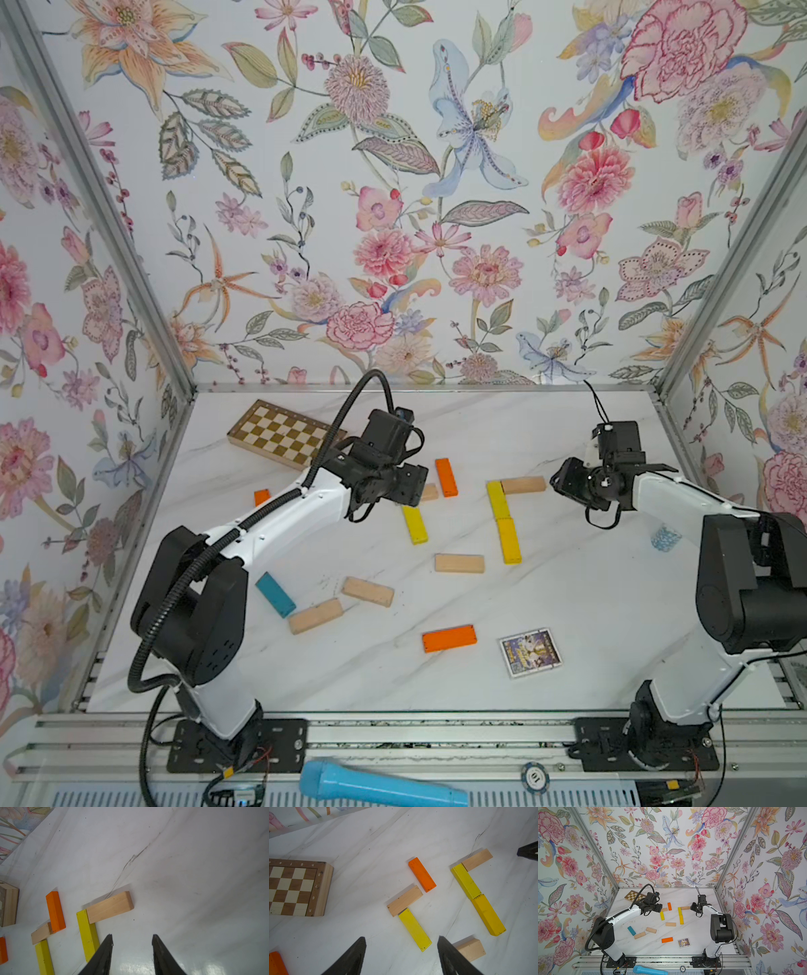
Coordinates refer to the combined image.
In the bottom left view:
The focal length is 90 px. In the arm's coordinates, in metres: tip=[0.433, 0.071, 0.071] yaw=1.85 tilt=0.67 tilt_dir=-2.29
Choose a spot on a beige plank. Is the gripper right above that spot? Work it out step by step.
Beige plank: pixel (109, 907)
Going straight down, the gripper lands at: (145, 926)
Gap right in the picture: about -0.055 m
Gap up in the picture: about 0.026 m
Picture right, in the arm's axes = (cos(yaw), sin(yaw)) = (cos(1.85), sin(1.85)) = (-0.276, 0.961)
Picture up, in the arm's axes = (-sin(yaw), cos(yaw)) = (-0.961, -0.276)
Move = gap right * picture right + gap up * picture up = -0.055 * (-0.276, 0.961) + 0.026 * (-0.961, -0.276) = (-0.010, -0.060) m
Goal = tip + move = (0.433, 0.071) + (-0.010, -0.060) = (0.423, 0.011) m
Length of the move = sqrt((-0.010)^2 + (-0.060)^2) = 0.061 m
Lined up (within 0.02 m)? 0.061 >= 0.02, so no
